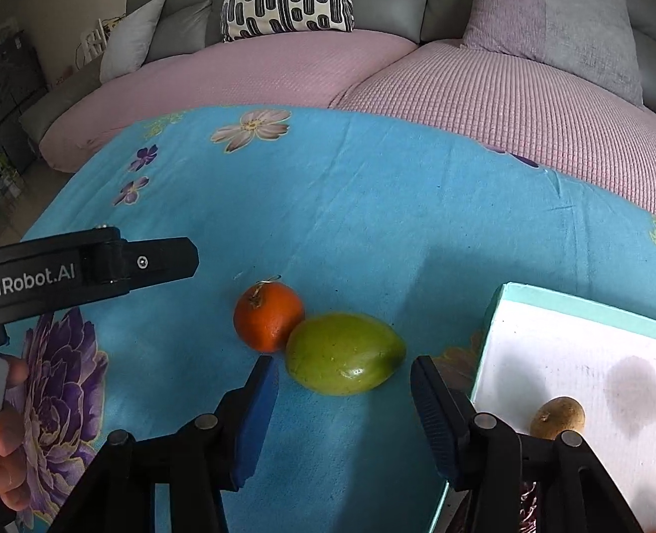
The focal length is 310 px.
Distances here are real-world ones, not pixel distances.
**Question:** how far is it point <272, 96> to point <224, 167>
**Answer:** 20.9 cm

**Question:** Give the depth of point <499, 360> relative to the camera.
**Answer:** 12.9 cm

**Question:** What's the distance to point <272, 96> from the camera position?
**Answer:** 39.2 cm

